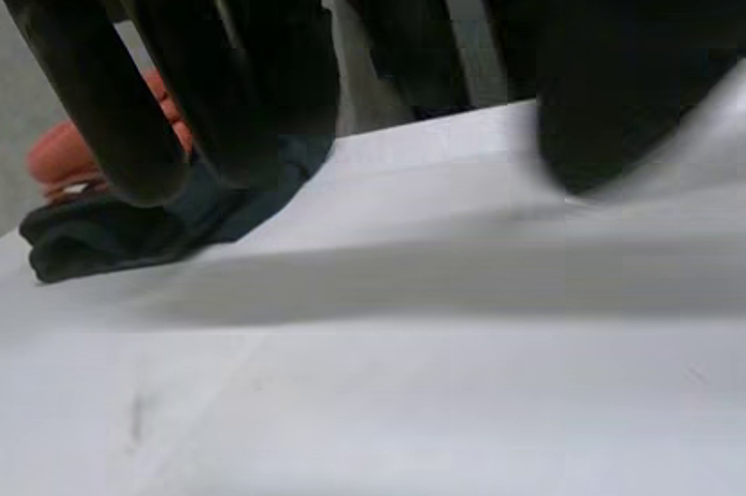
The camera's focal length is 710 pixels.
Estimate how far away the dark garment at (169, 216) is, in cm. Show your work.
True span ≈ 23.5 cm
Endpoints: (29, 257), (313, 174)
Apparent span = √((313 - 29)² + (257 - 174)²) = 296 px
Depth = focal length × true span / apparent span = 710 × 23.5 / 296 = 56.4 cm
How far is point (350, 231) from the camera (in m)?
0.459
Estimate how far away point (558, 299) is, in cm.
30.4
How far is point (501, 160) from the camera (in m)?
0.493
